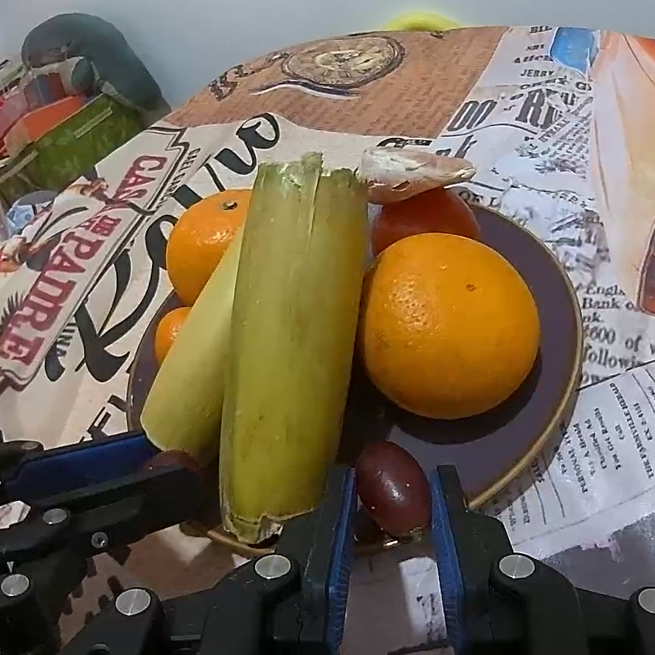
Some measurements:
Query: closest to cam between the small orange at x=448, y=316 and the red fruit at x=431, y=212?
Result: The small orange is in front.
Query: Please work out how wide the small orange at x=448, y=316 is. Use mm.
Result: roughly 56 mm
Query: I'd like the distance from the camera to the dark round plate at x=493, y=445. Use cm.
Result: It's 14.1 cm away.
